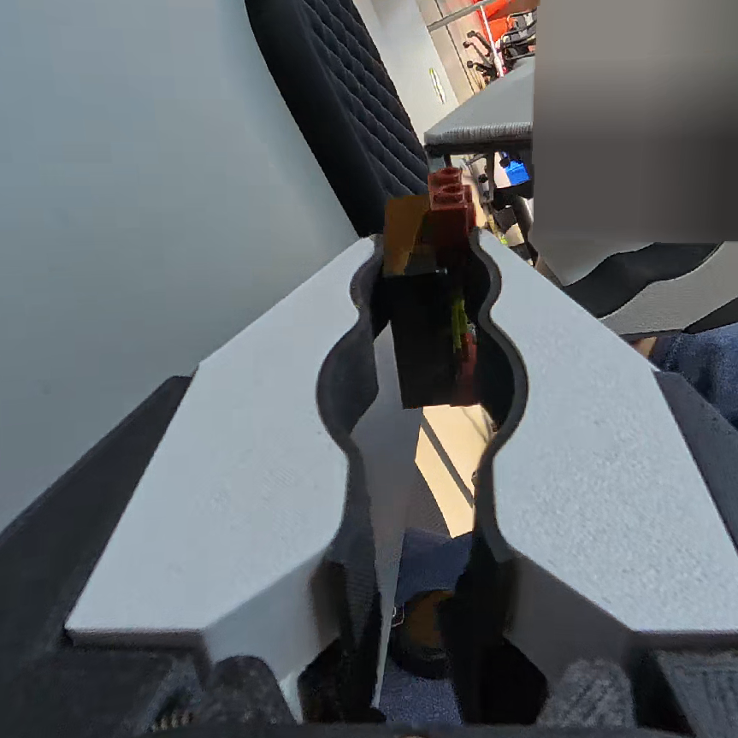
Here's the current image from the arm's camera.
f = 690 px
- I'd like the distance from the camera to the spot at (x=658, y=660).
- 6.2 centimeters
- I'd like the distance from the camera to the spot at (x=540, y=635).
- 7.2 centimeters
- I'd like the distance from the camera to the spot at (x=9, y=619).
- 7.1 centimeters
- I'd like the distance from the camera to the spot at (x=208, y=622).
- 6.9 centimeters
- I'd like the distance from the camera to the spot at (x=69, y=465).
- 15.0 centimeters
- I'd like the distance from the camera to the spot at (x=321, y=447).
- 8.6 centimeters
